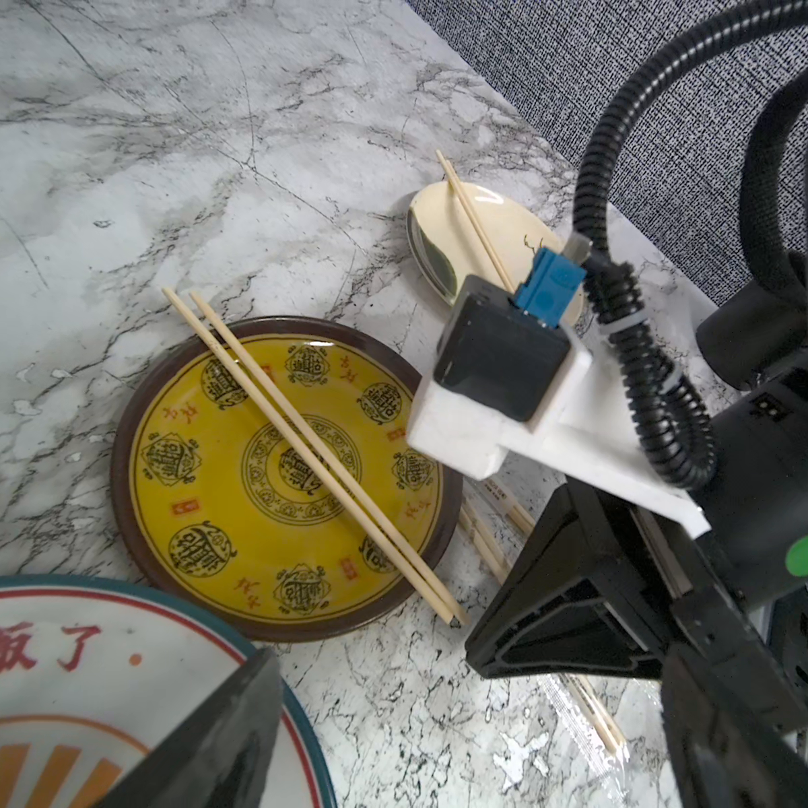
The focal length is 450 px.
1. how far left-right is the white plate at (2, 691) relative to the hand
Left by 138 millimeters.
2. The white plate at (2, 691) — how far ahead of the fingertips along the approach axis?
23 millimeters.
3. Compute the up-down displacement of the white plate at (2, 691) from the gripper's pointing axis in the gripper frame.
Down by 42 millimeters.
